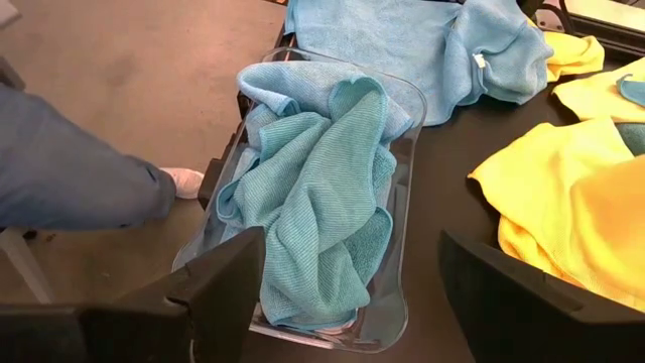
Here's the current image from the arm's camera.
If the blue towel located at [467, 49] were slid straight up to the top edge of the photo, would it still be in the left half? no
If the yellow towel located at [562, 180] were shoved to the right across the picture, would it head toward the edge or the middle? the edge
